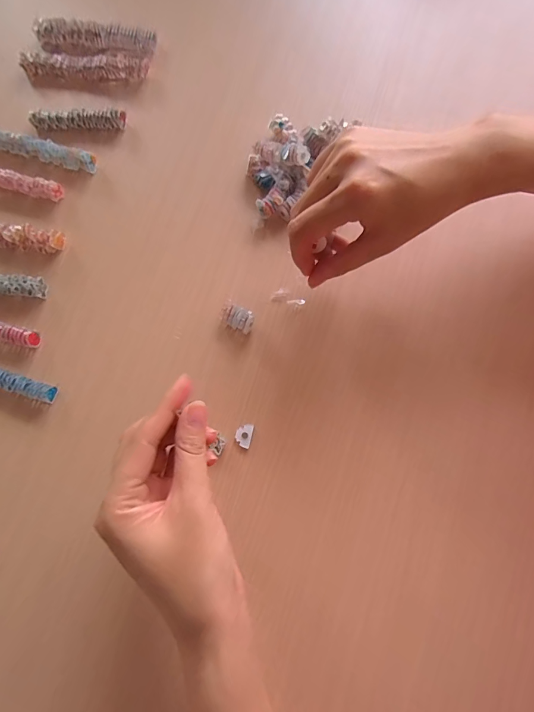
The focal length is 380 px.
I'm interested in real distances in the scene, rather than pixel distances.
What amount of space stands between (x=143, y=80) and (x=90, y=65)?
0.053m

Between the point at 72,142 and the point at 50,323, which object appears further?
the point at 72,142

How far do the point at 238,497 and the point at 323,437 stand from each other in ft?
0.253

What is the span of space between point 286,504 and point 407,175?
233mm

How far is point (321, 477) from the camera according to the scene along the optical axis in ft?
0.936

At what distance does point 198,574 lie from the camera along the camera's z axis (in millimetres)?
184

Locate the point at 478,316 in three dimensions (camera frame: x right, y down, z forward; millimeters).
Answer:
(171, -32, 302)

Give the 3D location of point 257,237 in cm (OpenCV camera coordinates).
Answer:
(-0.8, -10.2, 32.4)

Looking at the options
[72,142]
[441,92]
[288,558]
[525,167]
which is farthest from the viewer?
[441,92]

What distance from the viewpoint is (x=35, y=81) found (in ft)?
1.237

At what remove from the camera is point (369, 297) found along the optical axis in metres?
0.302

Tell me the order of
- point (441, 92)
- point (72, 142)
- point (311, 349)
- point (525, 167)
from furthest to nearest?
point (441, 92), point (72, 142), point (311, 349), point (525, 167)

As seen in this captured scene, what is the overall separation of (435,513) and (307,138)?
0.326 m

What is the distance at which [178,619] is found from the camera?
0.179m

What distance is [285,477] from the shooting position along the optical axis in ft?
0.924

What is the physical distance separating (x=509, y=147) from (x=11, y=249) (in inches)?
15.17

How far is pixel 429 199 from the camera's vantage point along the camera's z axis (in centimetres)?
22.9

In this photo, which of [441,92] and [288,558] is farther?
[441,92]

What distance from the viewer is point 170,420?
0.216m

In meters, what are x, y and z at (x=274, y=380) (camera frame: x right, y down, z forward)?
(0.006, 0.019, 0.294)

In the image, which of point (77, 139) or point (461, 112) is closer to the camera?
point (77, 139)

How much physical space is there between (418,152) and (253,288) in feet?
0.494

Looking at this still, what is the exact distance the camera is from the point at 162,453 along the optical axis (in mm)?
240
